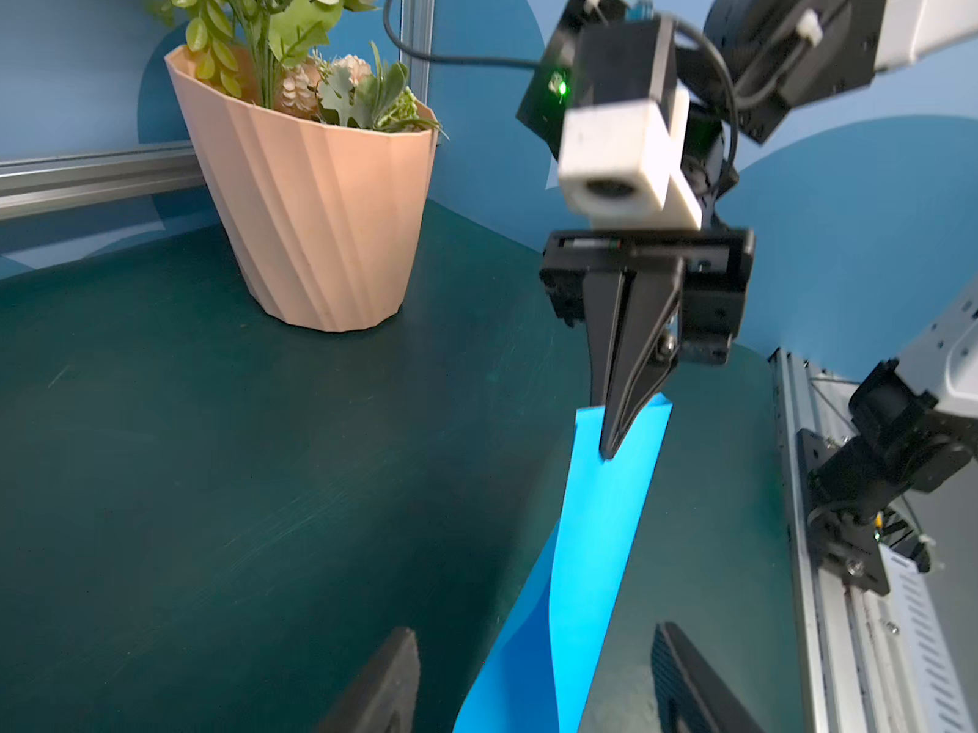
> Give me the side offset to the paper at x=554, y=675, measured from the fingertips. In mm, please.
6 mm right, roughly.
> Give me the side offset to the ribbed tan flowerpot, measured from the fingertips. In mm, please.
163 mm left, roughly.
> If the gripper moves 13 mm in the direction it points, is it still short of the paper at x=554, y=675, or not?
yes
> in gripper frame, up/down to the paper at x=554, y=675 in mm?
Target offset 67 mm down.
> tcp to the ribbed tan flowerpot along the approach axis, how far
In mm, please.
Something like 271 mm.
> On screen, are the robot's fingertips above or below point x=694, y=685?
The robot's fingertips appear above point x=694, y=685 in the shot.
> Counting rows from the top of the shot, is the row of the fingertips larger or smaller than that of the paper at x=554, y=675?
The row number is smaller for the fingertips.
